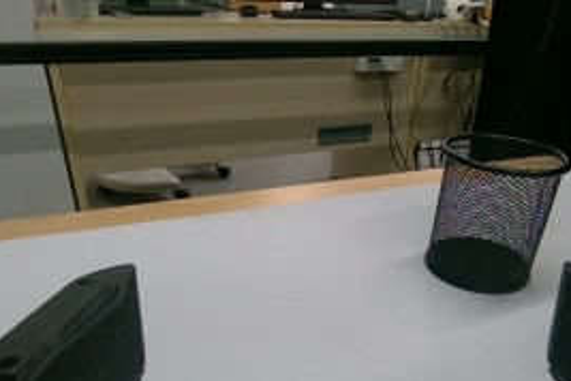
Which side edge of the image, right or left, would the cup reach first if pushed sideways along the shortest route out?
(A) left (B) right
(B) right
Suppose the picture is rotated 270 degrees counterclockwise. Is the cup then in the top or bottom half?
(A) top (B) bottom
(B) bottom
